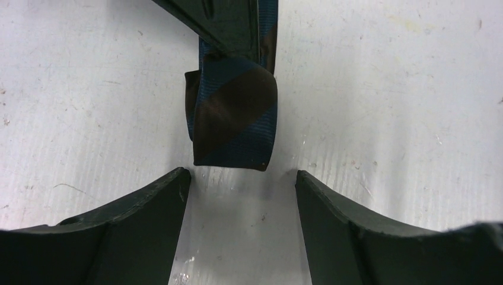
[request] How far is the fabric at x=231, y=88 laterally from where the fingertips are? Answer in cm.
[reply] 0.3 cm left
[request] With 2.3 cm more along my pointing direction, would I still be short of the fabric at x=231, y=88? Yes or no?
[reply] no
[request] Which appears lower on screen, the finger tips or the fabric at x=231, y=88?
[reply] the finger tips
